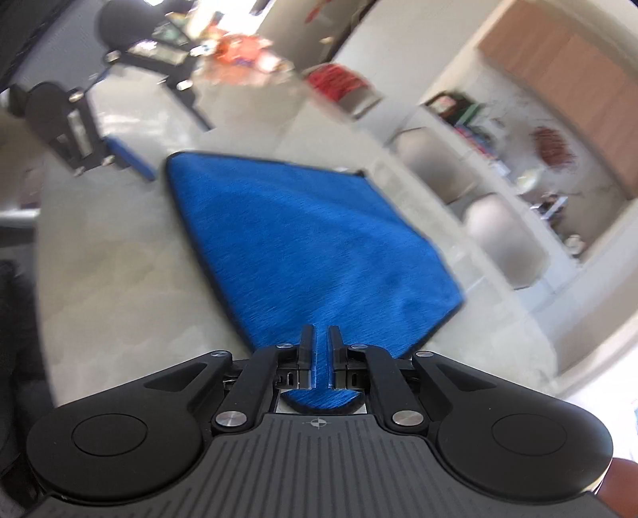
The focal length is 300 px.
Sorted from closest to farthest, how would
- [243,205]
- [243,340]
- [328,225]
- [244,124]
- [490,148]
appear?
[243,340] → [243,205] → [328,225] → [244,124] → [490,148]

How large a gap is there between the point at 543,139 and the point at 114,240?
68.16 inches

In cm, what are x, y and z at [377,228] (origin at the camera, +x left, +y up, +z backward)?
(-7.4, 4.7, -37.7)

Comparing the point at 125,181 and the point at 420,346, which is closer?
the point at 125,181

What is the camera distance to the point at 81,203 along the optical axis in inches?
6.47

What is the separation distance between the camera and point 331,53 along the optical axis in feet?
6.173

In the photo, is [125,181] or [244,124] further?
[244,124]

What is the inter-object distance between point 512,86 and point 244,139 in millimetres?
1872

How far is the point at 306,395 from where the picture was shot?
168 millimetres

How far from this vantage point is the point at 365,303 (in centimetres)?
26.8

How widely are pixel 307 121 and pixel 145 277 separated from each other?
1.794 feet

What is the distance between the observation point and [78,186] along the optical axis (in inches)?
6.72

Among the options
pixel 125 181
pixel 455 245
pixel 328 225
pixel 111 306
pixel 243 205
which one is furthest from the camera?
pixel 455 245

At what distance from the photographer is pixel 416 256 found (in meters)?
0.401

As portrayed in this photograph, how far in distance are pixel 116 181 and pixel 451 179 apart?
132.5 centimetres

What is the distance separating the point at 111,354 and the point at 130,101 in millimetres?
339

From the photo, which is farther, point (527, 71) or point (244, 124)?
point (527, 71)

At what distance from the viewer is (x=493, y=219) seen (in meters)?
1.154

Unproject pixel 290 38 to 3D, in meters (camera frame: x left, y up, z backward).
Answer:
(0.313, 2.469, -2.550)

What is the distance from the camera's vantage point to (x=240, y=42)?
0.652 meters

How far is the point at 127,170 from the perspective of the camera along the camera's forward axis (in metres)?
0.213

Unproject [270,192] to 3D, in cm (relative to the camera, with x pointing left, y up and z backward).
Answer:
(5.0, 7.5, -29.6)

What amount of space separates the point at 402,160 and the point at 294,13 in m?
2.429
